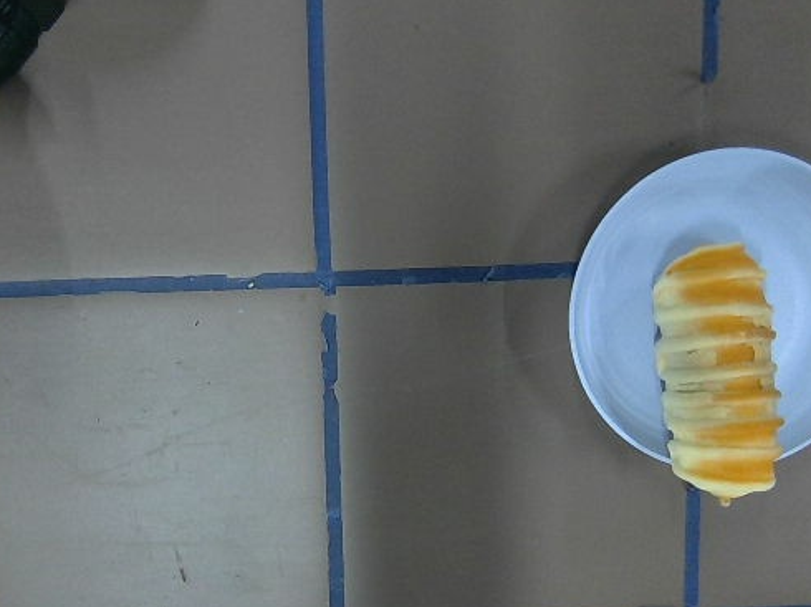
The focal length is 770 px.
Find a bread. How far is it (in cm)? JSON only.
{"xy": [724, 422], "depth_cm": 44.6}
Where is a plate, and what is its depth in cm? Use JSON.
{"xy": [762, 199], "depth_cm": 48.2}
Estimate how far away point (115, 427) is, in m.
0.501
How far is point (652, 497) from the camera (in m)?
0.514
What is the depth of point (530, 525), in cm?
51.5
